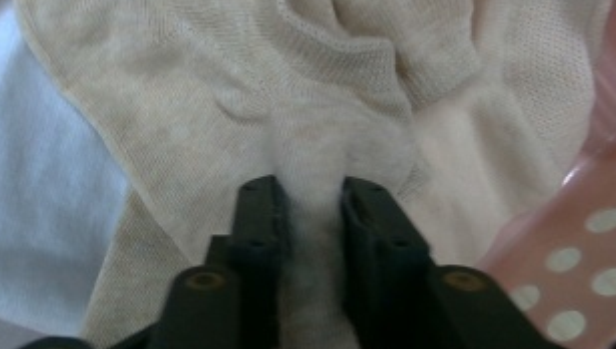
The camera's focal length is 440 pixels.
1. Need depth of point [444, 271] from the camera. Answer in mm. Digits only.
73
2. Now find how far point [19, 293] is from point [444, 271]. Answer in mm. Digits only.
92
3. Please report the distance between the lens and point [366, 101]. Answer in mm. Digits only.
100
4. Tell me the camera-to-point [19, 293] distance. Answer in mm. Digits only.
94
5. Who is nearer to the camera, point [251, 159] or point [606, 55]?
point [251, 159]
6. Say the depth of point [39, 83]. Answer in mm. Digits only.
101
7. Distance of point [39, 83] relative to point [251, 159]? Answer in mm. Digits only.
57
